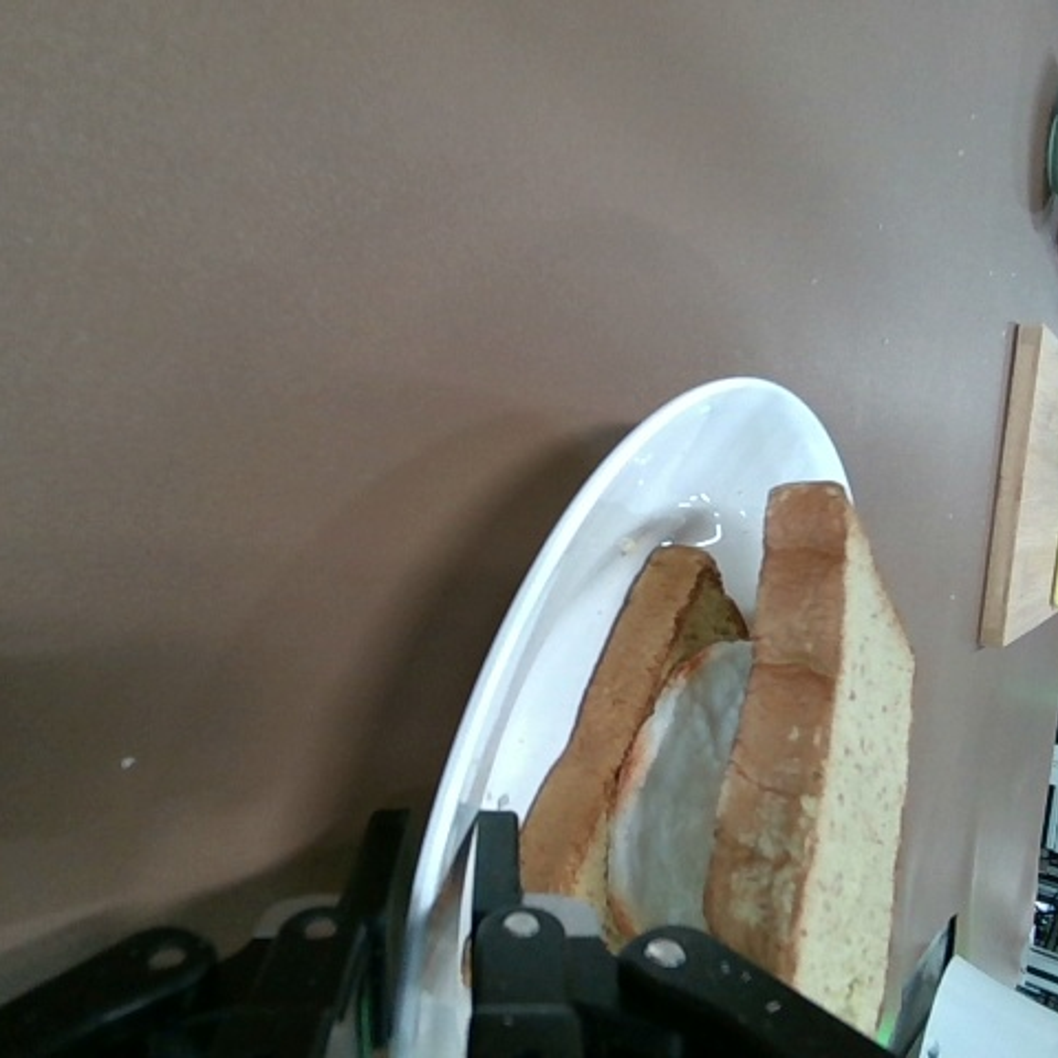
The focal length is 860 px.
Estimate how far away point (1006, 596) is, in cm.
62.1
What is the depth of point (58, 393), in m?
0.11
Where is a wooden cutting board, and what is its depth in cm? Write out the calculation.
Position in the image: (1037, 450)
Endpoints: (1016, 637), (1054, 335)
Size in the image = sqrt((1054 - 1016)^2 + (637 - 335)^2) = 304 px
Physical size ≈ 23.5 cm
Depth = focal length * physical size / size in the image = 860 * 23.5 / 304 = 66.5 cm
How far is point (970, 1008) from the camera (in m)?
0.58
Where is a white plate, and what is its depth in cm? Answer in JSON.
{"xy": [691, 479], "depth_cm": 20.3}
